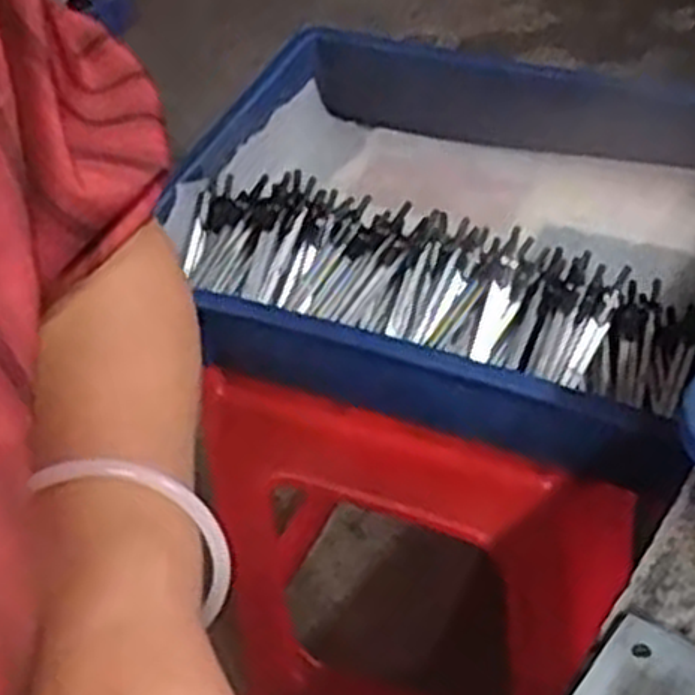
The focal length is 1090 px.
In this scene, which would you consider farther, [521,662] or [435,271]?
[521,662]

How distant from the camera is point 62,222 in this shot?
0.285m

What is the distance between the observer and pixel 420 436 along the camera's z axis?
0.640 m

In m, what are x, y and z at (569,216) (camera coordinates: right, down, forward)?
(0.151, -0.088, 0.741)

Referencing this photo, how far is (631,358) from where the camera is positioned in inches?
24.05

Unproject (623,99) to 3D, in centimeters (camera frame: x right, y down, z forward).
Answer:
(18.4, -16.3, 73.1)

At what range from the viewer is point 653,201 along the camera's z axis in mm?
743

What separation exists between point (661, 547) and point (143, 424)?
18.3 cm

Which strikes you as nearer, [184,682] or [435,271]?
[184,682]

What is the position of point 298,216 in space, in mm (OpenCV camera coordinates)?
(-29, -80, 693)

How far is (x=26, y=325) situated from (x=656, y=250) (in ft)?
1.728

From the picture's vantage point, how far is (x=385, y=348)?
1.942ft

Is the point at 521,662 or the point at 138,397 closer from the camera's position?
the point at 138,397

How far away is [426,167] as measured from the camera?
796 millimetres

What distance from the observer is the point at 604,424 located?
1.777 feet

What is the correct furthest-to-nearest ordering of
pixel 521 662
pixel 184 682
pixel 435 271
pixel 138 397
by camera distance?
pixel 521 662 → pixel 435 271 → pixel 138 397 → pixel 184 682

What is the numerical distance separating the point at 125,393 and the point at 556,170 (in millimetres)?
510

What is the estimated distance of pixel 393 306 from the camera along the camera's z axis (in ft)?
2.169

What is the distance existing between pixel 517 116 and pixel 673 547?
47.4cm

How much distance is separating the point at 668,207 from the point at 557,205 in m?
0.075

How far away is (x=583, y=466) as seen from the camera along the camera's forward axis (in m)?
0.587

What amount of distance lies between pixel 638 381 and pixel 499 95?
0.269 m

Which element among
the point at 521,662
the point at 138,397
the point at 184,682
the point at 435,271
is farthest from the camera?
the point at 521,662
